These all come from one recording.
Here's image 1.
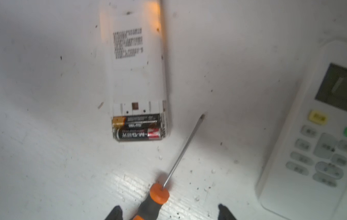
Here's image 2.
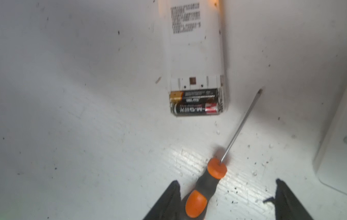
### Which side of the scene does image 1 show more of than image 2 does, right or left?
right

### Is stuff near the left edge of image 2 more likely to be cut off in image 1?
yes

